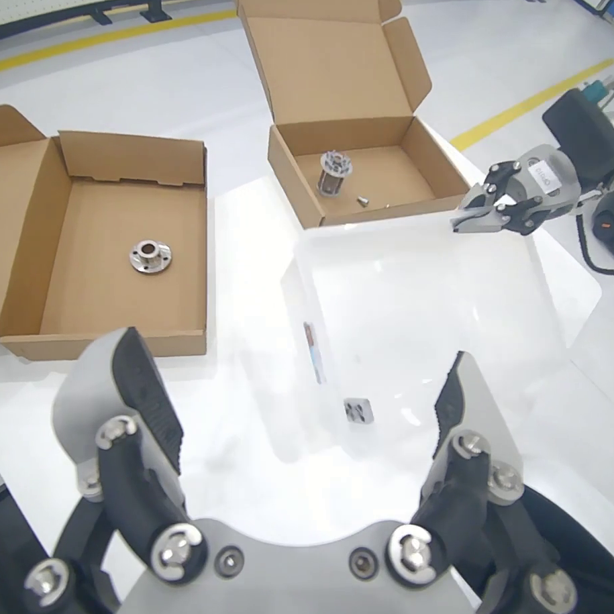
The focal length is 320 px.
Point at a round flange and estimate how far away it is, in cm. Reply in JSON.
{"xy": [148, 257], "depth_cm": 44.2}
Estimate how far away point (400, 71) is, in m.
0.584
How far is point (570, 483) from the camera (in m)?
0.743
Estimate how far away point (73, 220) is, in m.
0.467
